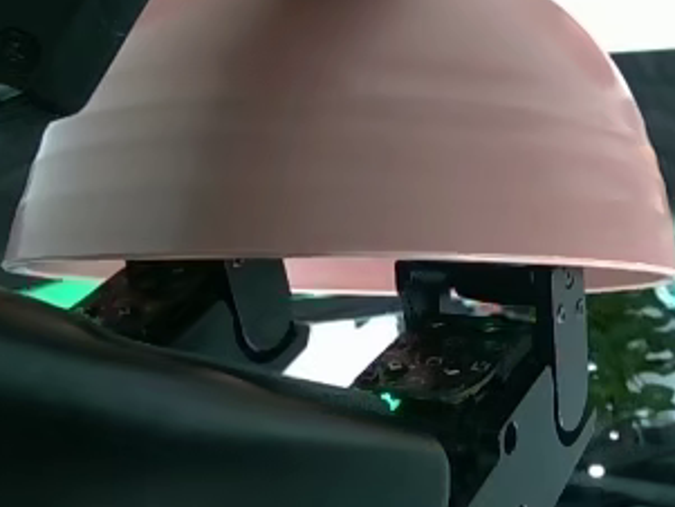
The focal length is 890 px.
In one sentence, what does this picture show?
A close-up view shows a pink bowl with its rim facing down in the image, with black mechanical gripper parts at its edge.
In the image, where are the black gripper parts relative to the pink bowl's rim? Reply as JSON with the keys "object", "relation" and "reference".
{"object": "black gripper parts", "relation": "under", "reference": "pink bowl's rim"}
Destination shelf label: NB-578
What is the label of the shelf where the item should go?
NB-578
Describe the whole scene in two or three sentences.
A large pink bowl fills the upper part of the view, with its rim toward the bottom of the image. Black mechanical gripper parts reach up to the rim, and a smooth dark surface runs across the lower left. Behind them are bright white areas and some green foliage on the right.
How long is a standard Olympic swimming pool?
50 metres
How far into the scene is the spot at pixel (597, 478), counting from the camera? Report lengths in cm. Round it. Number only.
588
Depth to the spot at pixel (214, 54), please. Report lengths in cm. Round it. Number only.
12
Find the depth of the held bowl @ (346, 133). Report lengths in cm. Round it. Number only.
11
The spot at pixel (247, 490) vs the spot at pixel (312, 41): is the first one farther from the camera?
No
